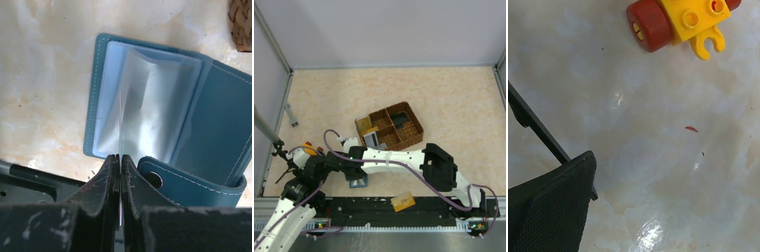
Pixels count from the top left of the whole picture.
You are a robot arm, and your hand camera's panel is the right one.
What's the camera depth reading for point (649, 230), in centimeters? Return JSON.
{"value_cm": 18.1}
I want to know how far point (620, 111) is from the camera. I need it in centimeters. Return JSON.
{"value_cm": 17.0}
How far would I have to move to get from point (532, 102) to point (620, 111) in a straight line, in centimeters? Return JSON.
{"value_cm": 4.7}
